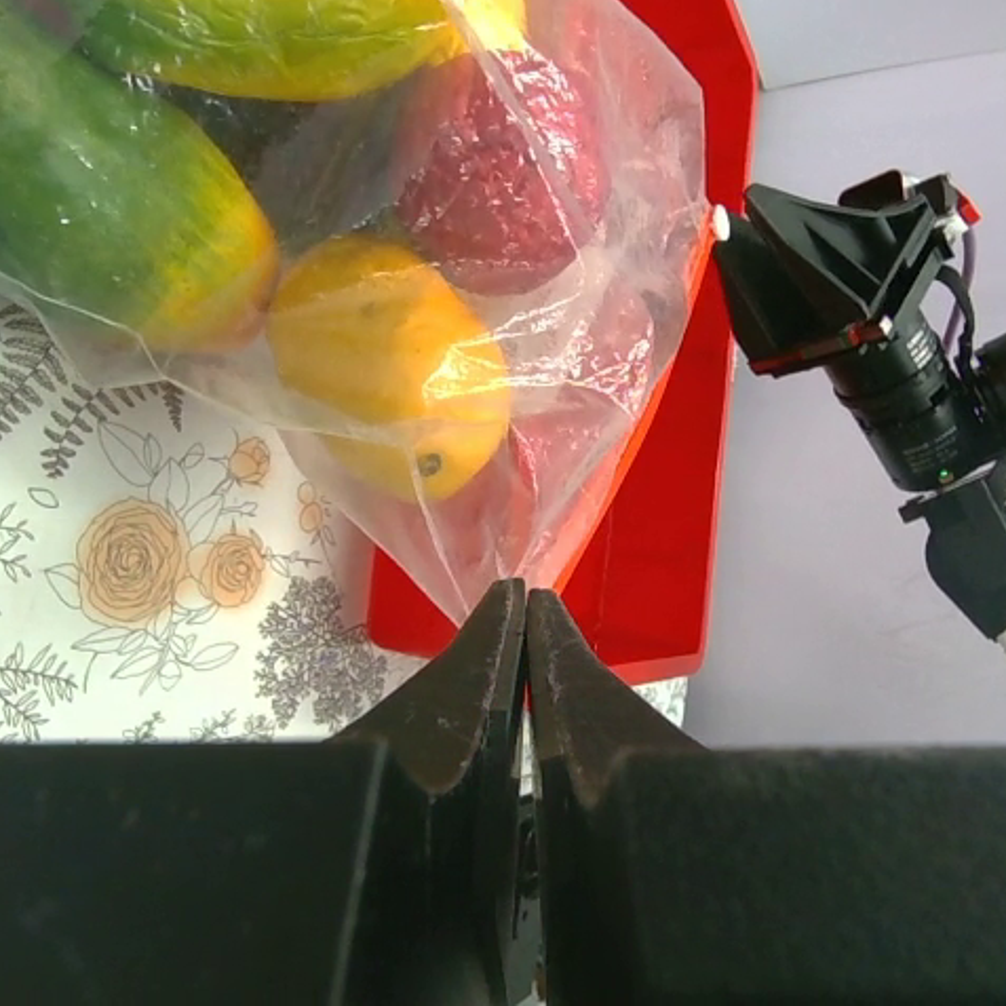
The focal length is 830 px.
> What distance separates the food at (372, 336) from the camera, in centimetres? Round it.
Roughly 16 centimetres from the viewpoint.
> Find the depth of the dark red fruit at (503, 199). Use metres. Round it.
0.16 metres from the camera.
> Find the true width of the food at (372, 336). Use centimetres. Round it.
Just about 3 centimetres.
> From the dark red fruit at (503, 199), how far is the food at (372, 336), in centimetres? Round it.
That's roughly 4 centimetres.
